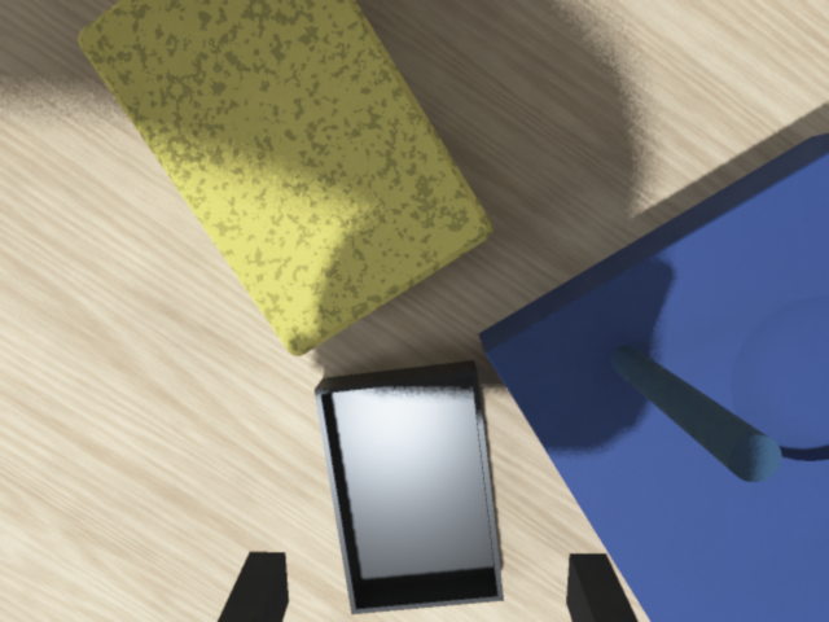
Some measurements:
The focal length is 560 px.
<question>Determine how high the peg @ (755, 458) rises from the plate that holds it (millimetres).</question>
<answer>66</answer>
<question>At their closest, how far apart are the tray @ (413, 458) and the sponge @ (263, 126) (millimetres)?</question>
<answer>15</answer>
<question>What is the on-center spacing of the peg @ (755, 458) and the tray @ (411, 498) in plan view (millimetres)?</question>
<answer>80</answer>
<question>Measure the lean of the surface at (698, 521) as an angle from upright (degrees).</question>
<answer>90</answer>
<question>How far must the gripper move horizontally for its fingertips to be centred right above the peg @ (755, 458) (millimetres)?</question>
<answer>66</answer>
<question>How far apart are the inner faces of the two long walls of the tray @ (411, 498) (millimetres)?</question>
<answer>49</answer>
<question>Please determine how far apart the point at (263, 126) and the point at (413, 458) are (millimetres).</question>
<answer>116</answer>
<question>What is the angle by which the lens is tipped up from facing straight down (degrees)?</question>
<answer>10</answer>
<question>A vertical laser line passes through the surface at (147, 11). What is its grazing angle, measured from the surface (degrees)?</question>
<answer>90</answer>
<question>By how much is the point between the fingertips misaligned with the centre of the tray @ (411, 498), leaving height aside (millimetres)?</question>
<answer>15</answer>
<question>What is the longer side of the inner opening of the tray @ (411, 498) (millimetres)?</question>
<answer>77</answer>
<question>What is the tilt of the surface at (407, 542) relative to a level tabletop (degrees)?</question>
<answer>0</answer>
